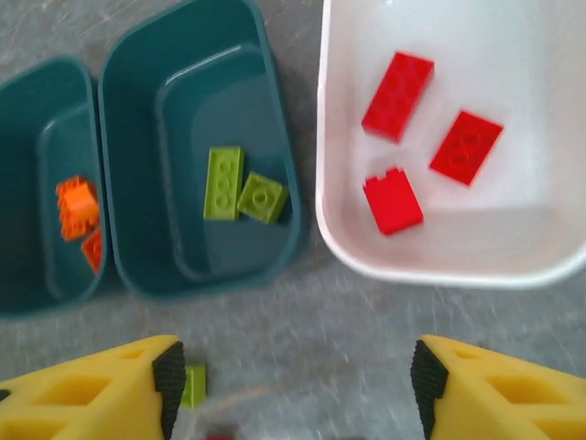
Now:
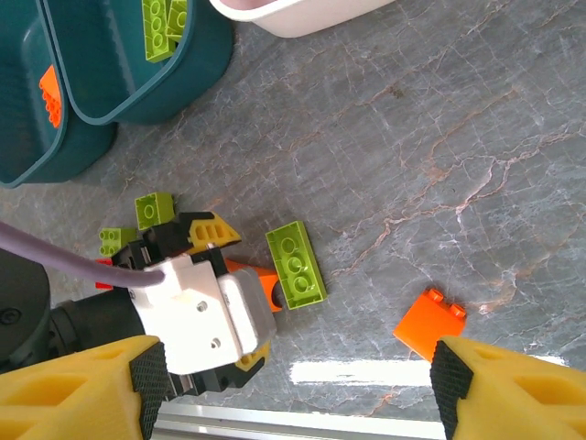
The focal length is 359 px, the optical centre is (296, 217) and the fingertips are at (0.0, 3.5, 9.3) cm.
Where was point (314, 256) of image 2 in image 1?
out of view
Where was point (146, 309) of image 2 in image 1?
out of view
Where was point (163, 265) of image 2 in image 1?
out of view
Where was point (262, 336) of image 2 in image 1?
out of view
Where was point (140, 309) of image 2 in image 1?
out of view
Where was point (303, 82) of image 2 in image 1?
[383, 302]
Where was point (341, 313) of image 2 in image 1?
out of view
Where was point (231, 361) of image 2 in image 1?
out of view
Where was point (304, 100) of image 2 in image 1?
[381, 320]
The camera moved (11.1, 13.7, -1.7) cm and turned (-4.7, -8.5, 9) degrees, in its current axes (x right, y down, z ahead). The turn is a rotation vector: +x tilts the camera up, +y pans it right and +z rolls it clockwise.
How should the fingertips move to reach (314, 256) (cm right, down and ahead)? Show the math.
Same point in image 1: out of view, so can't triangulate
Depth ≈ 28.5 cm
Right of the camera = (x - centre x) * depth / focal length = (314 - 296) * 28.5 / 359 = 1.4 cm
Down from the camera = (y - centre y) * depth / focal length = (256 - 217) * 28.5 / 359 = 3.1 cm
Offset = (right, down, depth) - fingertips = (1.4, 3.1, 28.5) - (0.0, 3.5, 9.3) = (1.4, -0.4, 19.2) cm
Would the fingertips close on that exact spot? no
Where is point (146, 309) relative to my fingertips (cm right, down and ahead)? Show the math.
Same point in image 1: out of view, so can't triangulate
Depth ≈ 19.9 cm
Right of the camera = (x - centre x) * depth / focal length = (146 - 296) * 19.9 / 359 = -8.3 cm
Down from the camera = (y - centre y) * depth / focal length = (309 - 217) * 19.9 / 359 = 5.1 cm
Offset = (right, down, depth) - fingertips = (-8.3, 5.1, 19.9) - (0.0, 3.5, 9.3) = (-8.3, 1.6, 10.6) cm
Would the fingertips close on that exact spot? no
